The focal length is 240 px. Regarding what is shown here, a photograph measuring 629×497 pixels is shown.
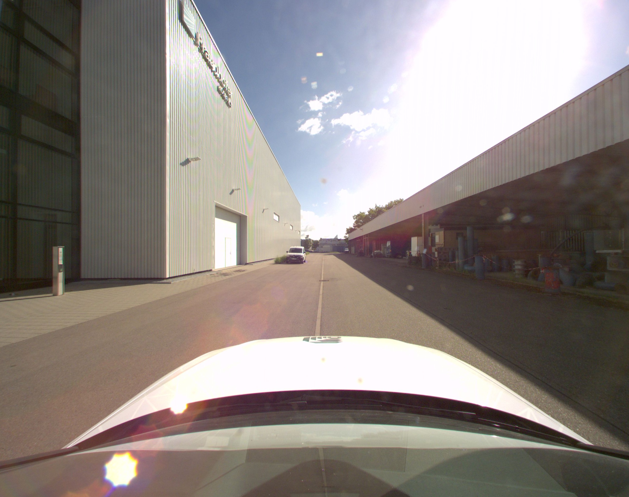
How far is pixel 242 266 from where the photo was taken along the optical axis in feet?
64.7

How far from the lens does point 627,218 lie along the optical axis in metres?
8.47

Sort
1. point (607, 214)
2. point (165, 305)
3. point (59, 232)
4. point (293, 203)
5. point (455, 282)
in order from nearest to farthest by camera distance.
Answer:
point (165, 305), point (455, 282), point (59, 232), point (607, 214), point (293, 203)

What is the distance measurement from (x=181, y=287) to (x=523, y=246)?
20.4m

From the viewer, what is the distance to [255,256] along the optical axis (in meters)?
23.8

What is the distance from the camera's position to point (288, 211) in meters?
45.9

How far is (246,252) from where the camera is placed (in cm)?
2136

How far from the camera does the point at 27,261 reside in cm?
1043

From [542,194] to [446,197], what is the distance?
27.5 ft

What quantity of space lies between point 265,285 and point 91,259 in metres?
7.91

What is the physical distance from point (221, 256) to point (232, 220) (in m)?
3.53

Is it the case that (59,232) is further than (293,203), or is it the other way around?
(293,203)

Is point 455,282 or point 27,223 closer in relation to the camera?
point 455,282

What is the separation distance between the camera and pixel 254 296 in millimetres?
7579

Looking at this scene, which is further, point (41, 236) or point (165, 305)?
point (41, 236)

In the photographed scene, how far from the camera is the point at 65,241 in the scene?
1026 cm

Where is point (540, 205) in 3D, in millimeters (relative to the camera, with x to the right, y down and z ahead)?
(18379, -3376, 19541)

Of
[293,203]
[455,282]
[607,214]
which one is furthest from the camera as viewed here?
[293,203]

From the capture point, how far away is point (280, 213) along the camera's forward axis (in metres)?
37.4

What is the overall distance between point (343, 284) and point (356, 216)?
235 feet

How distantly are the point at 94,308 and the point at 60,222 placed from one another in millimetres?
8100

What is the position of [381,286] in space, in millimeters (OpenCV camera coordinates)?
(2392, 1506, 9037)

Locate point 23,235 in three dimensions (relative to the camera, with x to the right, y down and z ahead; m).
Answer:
(-10.60, -0.41, 8.44)
